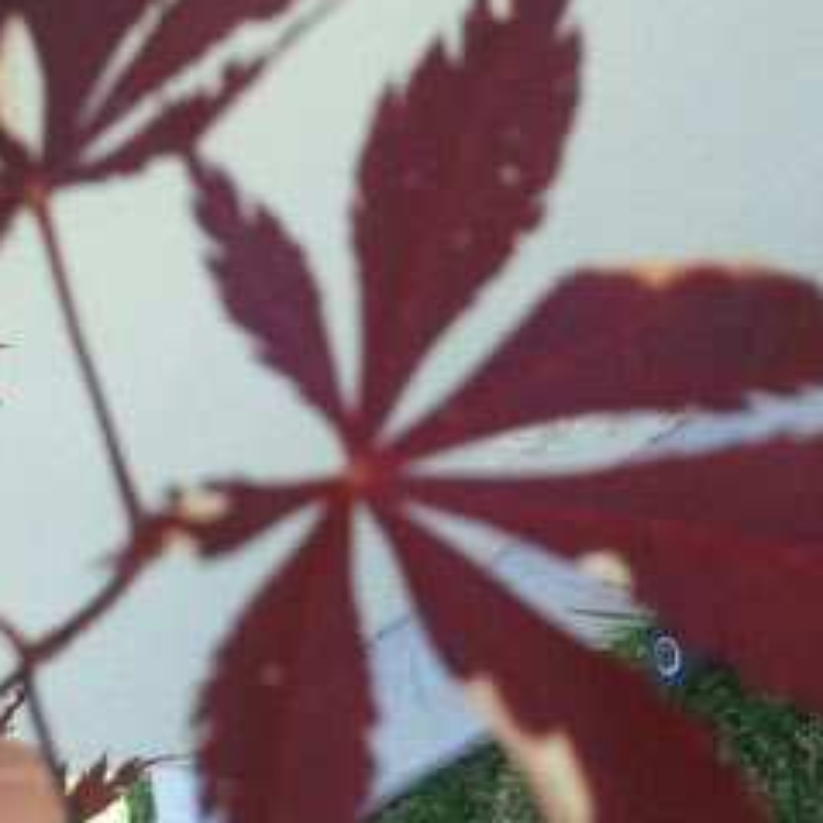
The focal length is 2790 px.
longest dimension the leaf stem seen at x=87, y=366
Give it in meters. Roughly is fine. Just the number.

0.02

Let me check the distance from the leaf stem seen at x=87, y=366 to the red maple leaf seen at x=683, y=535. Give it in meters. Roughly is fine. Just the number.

0.04

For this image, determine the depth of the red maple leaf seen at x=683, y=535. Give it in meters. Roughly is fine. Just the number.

0.18

